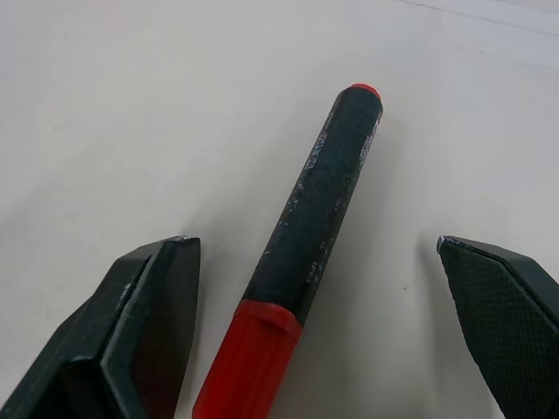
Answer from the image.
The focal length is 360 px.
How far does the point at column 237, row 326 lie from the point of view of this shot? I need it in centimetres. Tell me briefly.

About 8.0 centimetres from the camera.

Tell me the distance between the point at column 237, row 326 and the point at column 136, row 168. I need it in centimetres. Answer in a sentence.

It's about 6.4 centimetres.

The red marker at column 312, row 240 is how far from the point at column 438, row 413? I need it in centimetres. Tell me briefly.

Close to 5.1 centimetres.

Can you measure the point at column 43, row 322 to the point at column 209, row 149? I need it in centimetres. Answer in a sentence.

It's about 6.9 centimetres.

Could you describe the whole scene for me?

A marker with a worn black barrel and a red cap lies diagonally on a plain, whitish surface. Two dark gripper fingers reach in from the lower left and the right, one on either side of it. A faint line crosses the surface near the top right corner.

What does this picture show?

It shows a close-up of a black and red marker lying on a pale surface between two black gripper fingers.

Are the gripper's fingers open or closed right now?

The gripper is open, with a clear gap between its two fingers.

